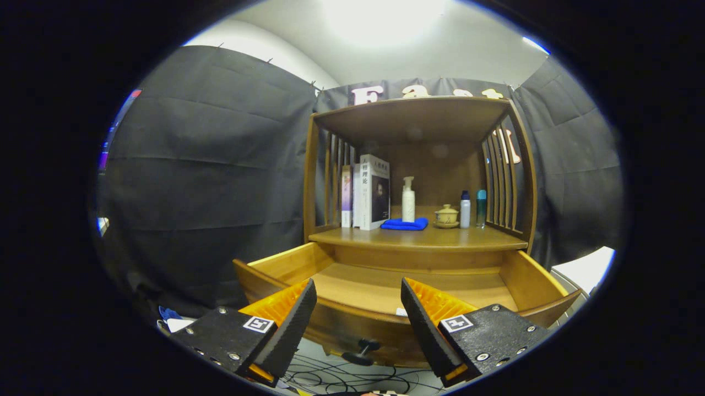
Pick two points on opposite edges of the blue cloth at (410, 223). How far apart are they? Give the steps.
Physical size ≈ 14.7 cm
Edge pixels: (383, 223), (428, 223)
Size in pixels = 428 - 383 = 45 px
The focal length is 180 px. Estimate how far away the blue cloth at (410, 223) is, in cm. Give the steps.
Depth = focal length · physical size / size in pixels = 180 · 14.7 / 45 = 58.8 cm
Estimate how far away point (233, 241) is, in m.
0.746
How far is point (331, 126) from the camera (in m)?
0.518
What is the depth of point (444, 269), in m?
0.398
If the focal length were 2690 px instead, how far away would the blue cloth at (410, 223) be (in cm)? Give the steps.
Depth = focal length · physical size / size in pixels = 2690 · 14.7 / 45 = 878.7 cm
